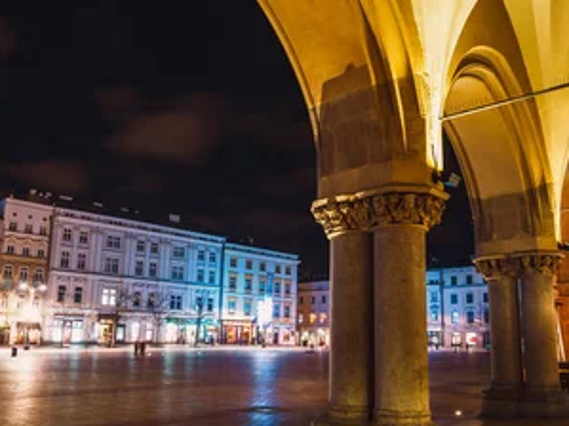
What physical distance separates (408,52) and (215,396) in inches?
416

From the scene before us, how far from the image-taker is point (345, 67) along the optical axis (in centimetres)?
765

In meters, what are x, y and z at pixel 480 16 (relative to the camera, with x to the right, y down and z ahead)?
(3.69, -3.66, 10.18)

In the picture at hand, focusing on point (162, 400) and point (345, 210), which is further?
point (162, 400)

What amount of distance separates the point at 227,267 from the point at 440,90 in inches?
2475

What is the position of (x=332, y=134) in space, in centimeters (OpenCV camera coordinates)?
(70, -111, 778)

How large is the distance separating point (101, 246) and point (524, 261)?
53.1m

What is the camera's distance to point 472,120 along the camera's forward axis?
1128 centimetres

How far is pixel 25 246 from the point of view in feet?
178

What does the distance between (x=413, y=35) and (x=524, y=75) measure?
16.8 feet

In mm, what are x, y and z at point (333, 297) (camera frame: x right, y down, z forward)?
(700, 1187, 7401)

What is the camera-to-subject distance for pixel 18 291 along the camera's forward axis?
52.0 m

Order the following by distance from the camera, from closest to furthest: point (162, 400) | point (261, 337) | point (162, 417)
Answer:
point (162, 417)
point (162, 400)
point (261, 337)

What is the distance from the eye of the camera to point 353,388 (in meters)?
6.85

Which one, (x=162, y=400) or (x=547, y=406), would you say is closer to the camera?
(x=547, y=406)

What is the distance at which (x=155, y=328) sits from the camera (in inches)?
2411

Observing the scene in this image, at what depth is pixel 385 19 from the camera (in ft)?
24.0

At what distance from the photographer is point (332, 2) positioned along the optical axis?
291 inches

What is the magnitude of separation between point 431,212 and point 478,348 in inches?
2638

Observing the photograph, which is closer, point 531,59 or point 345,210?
point 345,210

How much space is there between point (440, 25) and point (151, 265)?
5705 cm

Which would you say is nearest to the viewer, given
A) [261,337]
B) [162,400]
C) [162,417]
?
[162,417]

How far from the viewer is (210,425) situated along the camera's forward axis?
9.71 meters
